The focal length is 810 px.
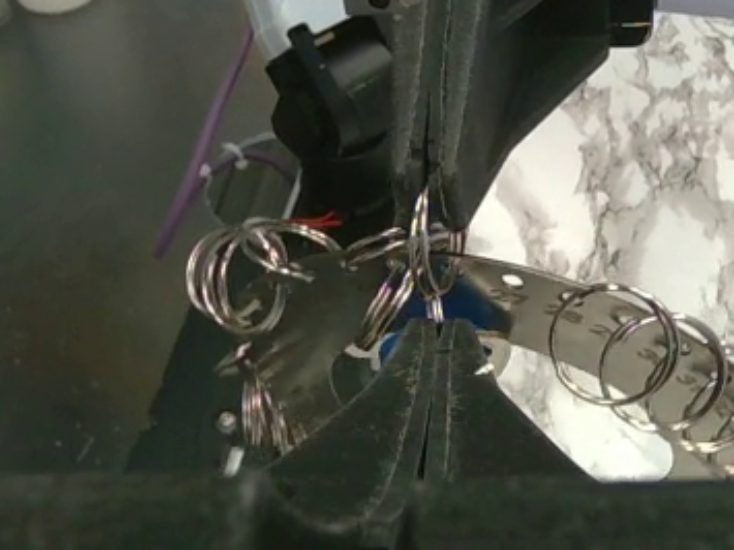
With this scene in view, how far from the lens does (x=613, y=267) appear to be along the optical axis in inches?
20.64

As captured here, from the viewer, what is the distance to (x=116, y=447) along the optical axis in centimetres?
48.4

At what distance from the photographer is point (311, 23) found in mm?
453

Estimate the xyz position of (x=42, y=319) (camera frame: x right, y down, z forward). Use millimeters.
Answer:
(-202, 27, 542)

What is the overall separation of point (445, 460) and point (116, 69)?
0.659 meters

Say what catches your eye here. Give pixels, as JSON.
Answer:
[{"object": "curved silvery band", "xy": [675, 362]}]

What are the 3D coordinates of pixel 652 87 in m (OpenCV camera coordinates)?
(0.228, -0.150, 0.620)

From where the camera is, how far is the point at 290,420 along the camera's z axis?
0.196 meters

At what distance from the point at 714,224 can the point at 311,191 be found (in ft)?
0.915

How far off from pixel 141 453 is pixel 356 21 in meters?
0.273

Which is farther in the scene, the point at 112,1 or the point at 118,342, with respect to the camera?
the point at 112,1

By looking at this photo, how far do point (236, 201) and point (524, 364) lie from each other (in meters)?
0.236

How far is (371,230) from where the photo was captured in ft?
1.827

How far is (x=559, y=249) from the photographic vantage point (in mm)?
537

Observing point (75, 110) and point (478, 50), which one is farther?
point (75, 110)

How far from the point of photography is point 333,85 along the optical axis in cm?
45.5

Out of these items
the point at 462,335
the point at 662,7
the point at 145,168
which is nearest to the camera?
the point at 462,335

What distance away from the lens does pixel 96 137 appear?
63.6 cm
